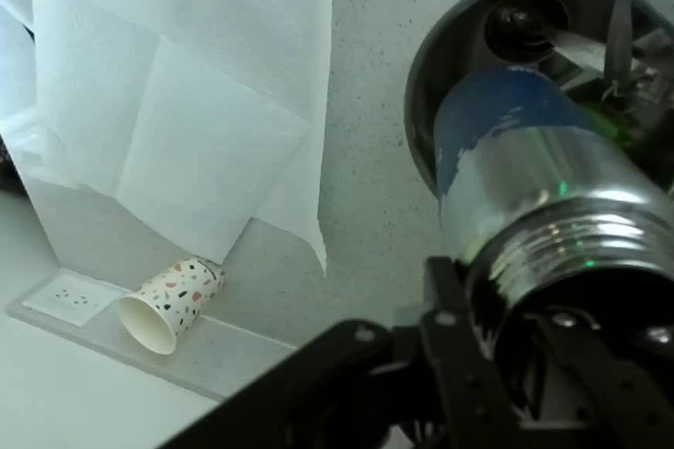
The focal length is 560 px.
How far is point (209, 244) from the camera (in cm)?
67.1
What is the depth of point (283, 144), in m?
0.544
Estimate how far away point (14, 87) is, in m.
0.698
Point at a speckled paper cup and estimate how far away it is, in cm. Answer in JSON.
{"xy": [175, 299], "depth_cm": 64.6}
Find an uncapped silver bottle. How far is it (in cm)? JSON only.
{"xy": [556, 169], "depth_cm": 16.2}
